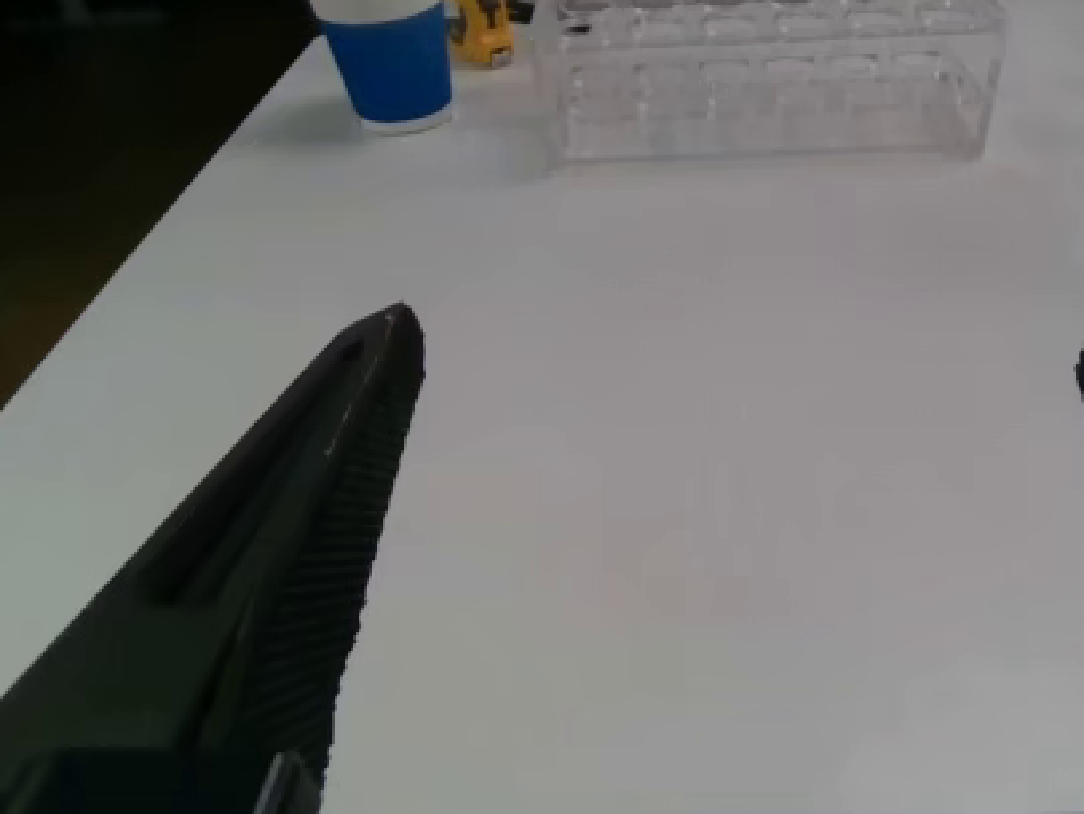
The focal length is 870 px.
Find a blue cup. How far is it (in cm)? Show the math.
Position in the image: (378, 9)
Edges: (336, 56), (442, 21)
Apparent size = √((442 - 336)² + (56 - 21)²) = 112 px
Physical size ≈ 6.2 cm
Depth = focal length · physical size / apparent size = 870 · 6.2 / 112 = 48.2 cm
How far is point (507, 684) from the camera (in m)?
0.245
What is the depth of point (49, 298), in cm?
170.6
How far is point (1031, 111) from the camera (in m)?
0.500
